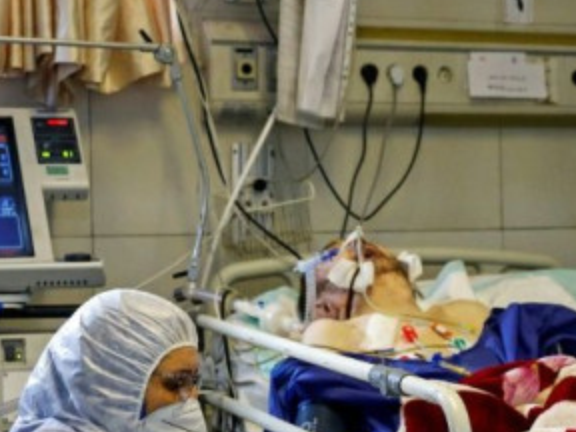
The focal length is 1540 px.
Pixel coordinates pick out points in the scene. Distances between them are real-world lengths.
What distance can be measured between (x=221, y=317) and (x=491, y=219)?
1.23 metres

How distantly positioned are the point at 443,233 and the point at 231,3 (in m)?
0.86

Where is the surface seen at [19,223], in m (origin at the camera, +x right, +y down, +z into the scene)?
(-0.62, 0.02, 3.64)

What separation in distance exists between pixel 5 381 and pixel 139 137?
858 mm

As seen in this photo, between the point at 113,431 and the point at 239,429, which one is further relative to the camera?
the point at 239,429

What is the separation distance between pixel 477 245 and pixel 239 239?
703 mm

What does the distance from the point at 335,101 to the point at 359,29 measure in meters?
0.32

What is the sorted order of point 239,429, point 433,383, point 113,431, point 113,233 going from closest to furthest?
point 433,383 → point 113,431 → point 239,429 → point 113,233

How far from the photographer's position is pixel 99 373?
8.27 feet

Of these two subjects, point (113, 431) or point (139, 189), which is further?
point (139, 189)

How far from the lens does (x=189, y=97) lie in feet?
13.6

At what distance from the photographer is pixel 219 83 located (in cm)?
406

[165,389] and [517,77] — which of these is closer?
[165,389]

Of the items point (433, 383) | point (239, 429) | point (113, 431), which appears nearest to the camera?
point (433, 383)

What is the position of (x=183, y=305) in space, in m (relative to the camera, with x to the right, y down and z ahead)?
(-0.25, 0.22, 3.80)

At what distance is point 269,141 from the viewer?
13.8 ft

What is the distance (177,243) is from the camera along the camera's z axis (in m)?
4.12

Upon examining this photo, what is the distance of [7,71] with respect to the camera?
3877 millimetres

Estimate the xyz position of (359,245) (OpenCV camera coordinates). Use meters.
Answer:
(0.16, 0.07, 3.55)

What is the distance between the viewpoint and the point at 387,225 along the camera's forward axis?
4.28 m

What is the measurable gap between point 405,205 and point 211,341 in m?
0.93

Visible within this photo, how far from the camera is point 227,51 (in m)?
4.06

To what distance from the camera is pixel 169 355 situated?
2.56 m
